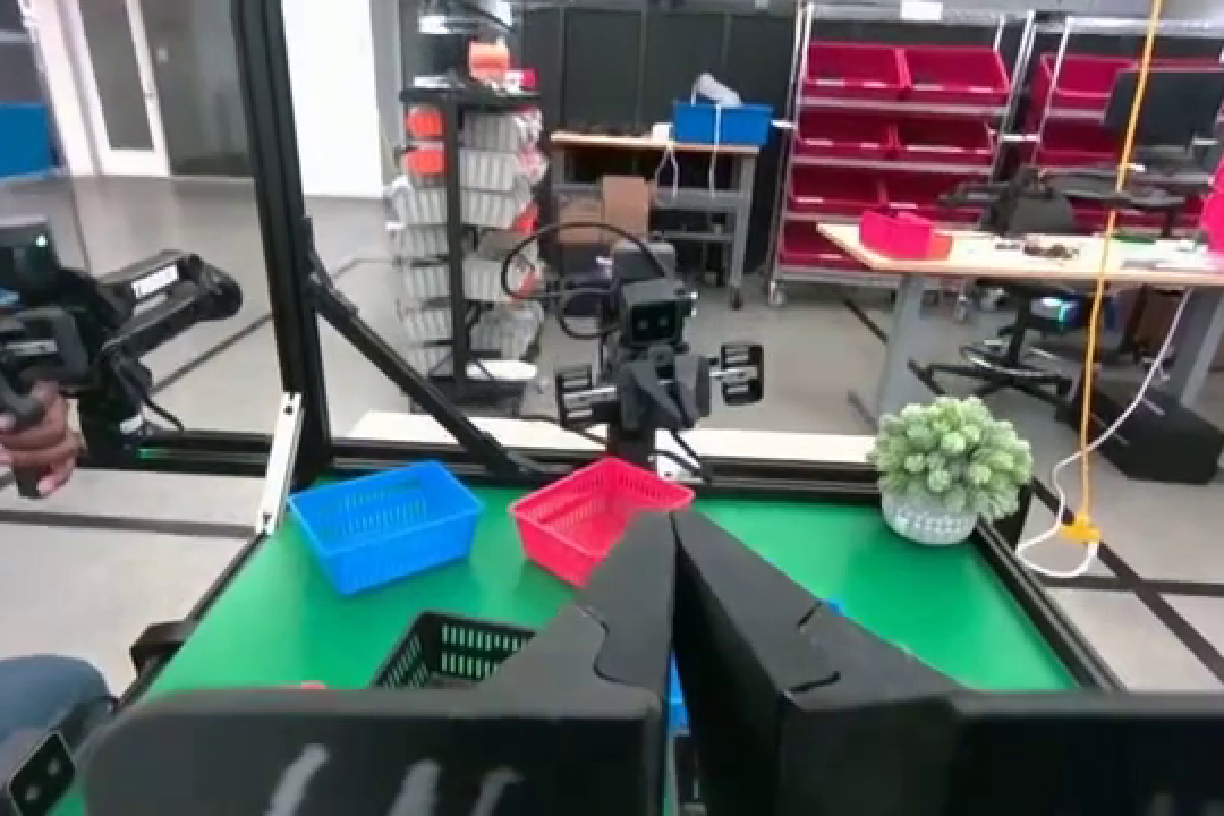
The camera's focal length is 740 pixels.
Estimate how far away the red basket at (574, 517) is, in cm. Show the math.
Physical span ≈ 15.0 cm
Edges: (528, 558), (647, 470)
Span in pixels = sqrt((647 - 528)^2 + (558 - 470)^2) = 148 px
Depth = focal length * physical span / span in pixels = 740 * 15.0 / 148 = 75.0 cm
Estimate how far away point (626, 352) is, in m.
0.621
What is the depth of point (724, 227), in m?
4.442
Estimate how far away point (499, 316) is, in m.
3.131
